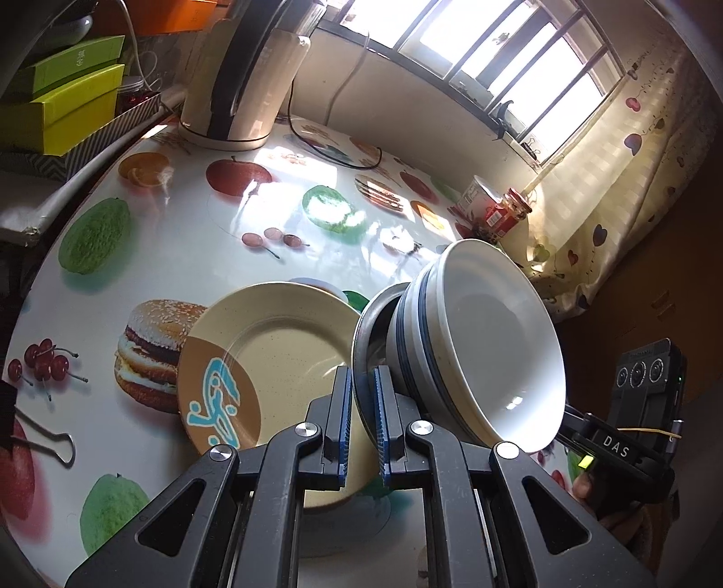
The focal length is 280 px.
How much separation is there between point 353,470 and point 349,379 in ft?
0.271

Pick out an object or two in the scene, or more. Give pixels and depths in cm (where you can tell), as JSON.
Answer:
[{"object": "electric kettle", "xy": [244, 77], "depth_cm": 19.0}, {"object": "binder clip", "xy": [41, 443]}, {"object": "round table", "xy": [190, 253], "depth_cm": 20.2}, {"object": "metal bowl", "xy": [365, 326], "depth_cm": 12.8}]

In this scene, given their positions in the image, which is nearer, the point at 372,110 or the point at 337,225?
the point at 337,225

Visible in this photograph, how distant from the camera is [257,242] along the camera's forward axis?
246 mm

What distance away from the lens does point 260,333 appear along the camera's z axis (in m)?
0.174

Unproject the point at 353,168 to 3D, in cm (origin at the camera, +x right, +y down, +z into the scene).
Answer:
(-1.0, -23.1, 43.7)

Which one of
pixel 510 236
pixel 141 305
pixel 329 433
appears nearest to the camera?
pixel 329 433

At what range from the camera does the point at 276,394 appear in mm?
161

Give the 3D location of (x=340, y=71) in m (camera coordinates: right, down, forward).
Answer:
(-0.039, -0.490, 0.436)

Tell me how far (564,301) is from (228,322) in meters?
0.856

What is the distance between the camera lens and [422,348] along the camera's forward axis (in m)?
0.095

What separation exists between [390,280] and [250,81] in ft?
0.978

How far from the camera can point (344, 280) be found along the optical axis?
0.276m

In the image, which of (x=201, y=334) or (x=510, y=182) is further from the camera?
(x=510, y=182)

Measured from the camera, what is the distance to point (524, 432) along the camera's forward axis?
0.377 ft

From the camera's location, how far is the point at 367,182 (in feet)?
1.412

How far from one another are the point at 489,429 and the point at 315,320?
14.2cm

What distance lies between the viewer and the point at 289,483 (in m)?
0.055
